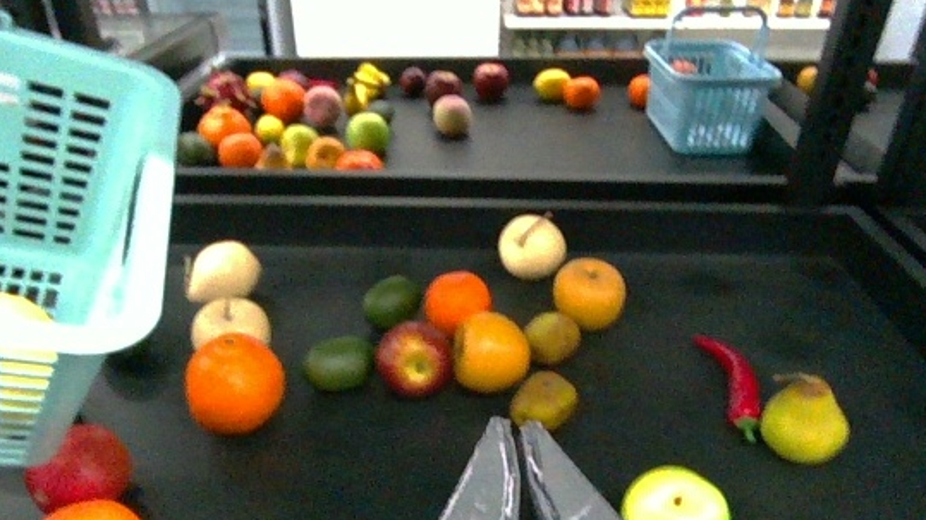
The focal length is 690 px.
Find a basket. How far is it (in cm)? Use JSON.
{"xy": [74, 182], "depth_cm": 56.8}
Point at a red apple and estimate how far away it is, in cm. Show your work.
Position in the image: (411, 357)
Opposite edges: (413, 321), (413, 397)
Size in pixels = 397 - 321 = 76 px
Physical size ~ 8.2 cm
Distance = focal length * physical size / size in pixels = 690 * 8.2 / 76 = 74.4 cm
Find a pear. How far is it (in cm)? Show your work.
Position in the image: (803, 419)
Opposite edges: (776, 454), (835, 394)
Size in pixels = sqrt((835 - 776)**2 + (454 - 394)**2) = 84 px
Physical size ~ 8.1 cm
Distance = focal length * physical size / size in pixels = 690 * 8.1 / 84 = 66.5 cm
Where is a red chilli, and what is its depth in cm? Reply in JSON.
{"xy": [736, 376], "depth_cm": 75.5}
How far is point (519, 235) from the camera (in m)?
0.961
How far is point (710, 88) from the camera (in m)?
1.383
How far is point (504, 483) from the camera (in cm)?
8.2
